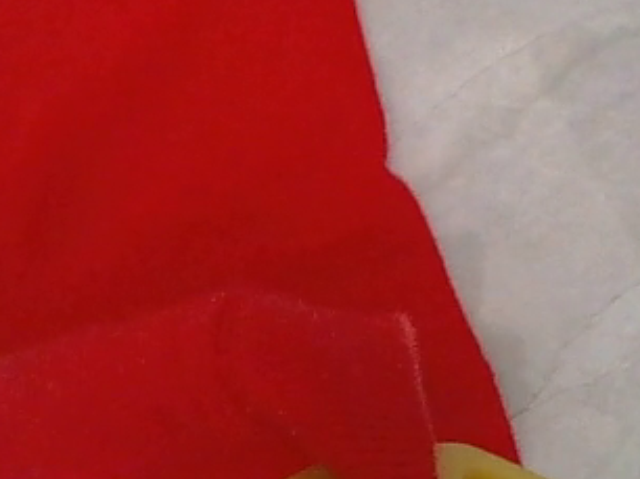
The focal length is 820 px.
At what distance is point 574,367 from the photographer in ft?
0.76

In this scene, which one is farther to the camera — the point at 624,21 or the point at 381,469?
the point at 624,21

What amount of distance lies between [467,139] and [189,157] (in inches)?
3.18

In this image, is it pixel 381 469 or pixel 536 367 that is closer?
pixel 381 469

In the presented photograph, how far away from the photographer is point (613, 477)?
0.23 metres

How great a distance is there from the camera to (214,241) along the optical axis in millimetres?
238

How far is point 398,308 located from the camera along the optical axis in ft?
0.76

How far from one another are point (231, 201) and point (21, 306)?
6.7 centimetres

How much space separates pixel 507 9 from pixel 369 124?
5.4cm

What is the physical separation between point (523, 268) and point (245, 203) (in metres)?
0.08

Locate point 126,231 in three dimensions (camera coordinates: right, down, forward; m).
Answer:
(-0.055, -0.003, 0.242)

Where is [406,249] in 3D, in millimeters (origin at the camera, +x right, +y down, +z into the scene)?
(25, 3, 234)

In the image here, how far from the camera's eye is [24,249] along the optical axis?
24.6 centimetres

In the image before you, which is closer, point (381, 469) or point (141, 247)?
point (381, 469)

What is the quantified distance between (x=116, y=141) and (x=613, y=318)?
0.502ft

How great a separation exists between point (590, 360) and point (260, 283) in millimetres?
96

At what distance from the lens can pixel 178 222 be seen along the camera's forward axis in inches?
9.44

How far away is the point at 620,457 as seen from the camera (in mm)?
228

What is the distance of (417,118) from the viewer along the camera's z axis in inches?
9.39

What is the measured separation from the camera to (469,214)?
9.28 inches

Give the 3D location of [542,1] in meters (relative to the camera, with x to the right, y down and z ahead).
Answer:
(0.066, -0.071, 0.235)
